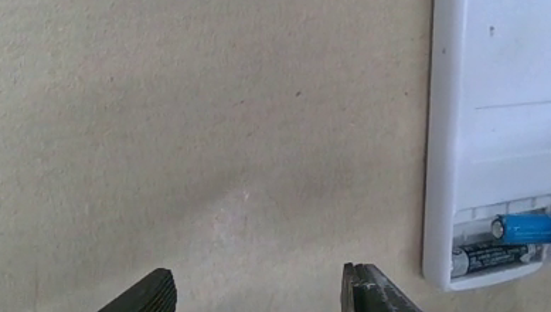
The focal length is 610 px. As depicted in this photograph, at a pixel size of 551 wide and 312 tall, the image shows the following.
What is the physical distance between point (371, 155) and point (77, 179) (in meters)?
0.095

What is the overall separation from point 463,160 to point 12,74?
138 millimetres

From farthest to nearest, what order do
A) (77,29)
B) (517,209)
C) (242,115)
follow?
(517,209) > (242,115) > (77,29)

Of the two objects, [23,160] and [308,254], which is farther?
[308,254]

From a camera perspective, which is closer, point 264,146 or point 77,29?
point 77,29

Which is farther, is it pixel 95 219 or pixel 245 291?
pixel 245 291

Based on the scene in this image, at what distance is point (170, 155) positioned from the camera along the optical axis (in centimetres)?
17.8

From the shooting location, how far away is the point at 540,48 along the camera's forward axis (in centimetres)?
20.1

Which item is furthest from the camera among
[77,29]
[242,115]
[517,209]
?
[517,209]

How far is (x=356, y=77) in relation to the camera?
197 mm

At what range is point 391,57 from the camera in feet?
0.660

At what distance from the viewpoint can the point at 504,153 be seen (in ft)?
0.673

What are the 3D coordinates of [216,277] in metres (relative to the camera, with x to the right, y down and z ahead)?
(-0.019, 0.038, 0.192)

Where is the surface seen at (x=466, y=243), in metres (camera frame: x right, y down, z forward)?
(0.067, 0.031, 0.211)

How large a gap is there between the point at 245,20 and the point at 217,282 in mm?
81

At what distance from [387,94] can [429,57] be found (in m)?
0.020

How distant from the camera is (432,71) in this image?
0.670 ft

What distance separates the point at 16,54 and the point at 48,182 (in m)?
0.034

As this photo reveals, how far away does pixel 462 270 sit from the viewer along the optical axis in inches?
8.39

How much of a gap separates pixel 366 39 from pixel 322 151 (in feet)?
0.126

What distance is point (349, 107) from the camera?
0.198 m

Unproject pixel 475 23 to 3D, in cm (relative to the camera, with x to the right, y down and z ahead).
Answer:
(6.3, -4.1, 18.9)

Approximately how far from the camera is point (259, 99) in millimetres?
186
